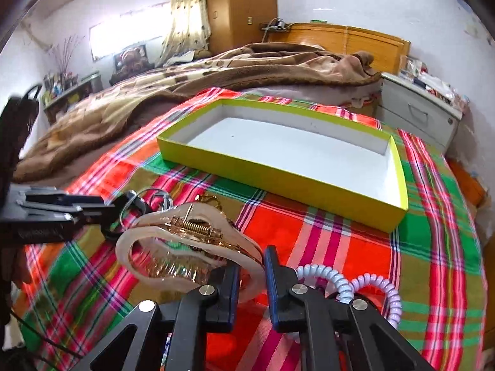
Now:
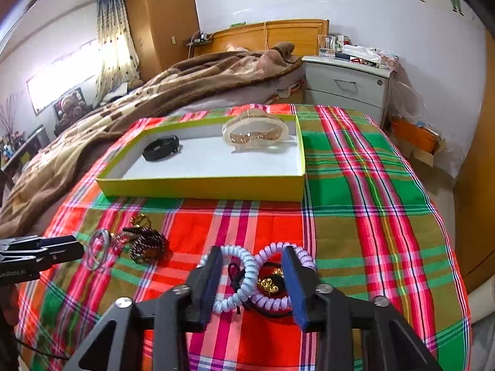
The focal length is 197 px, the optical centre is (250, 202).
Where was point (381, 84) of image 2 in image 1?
[451, 124]
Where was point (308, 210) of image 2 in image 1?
[395, 244]
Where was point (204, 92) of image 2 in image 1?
[282, 78]
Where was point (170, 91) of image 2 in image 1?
[245, 68]
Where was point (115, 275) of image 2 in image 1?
hidden
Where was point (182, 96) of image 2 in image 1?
[258, 76]
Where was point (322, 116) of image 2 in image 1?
[406, 143]
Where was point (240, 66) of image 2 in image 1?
[316, 64]
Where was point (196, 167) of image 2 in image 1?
[282, 157]
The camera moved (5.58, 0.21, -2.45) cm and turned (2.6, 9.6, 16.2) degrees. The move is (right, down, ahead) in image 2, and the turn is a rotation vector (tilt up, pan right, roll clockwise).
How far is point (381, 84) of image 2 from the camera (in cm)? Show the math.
Same point in image 1: (451, 124)
Lens distortion: too large to triangulate
Estimated depth: about 53.9 cm
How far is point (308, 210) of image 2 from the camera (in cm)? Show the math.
Same point in image 1: (395, 244)
Lens distortion: too large to triangulate
Estimated depth: about 17.9 cm
